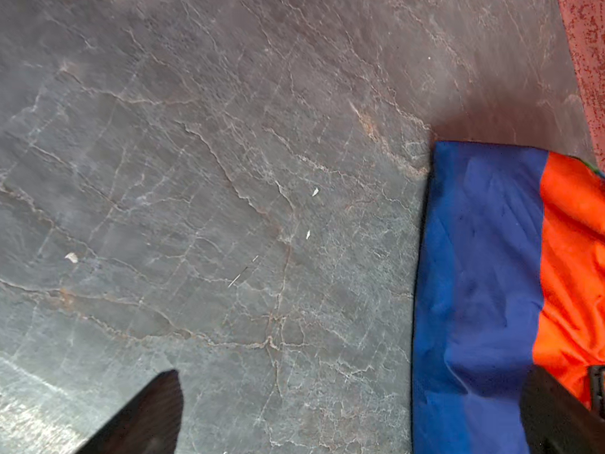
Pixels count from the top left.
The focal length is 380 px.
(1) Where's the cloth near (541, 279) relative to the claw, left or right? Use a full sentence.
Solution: Compared with the jaws, the cloth near (541, 279) is off to the right.
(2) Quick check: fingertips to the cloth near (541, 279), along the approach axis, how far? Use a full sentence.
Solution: Ignoring sideways offset, the cloth near (541, 279) is ahead of the fingertips along the approach axis by 19 cm.
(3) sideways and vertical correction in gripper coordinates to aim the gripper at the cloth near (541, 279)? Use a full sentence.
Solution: The sideways and vertical offset from the gripper's axis to the cloth near (541, 279) is 16 cm to the right and 13 cm down.
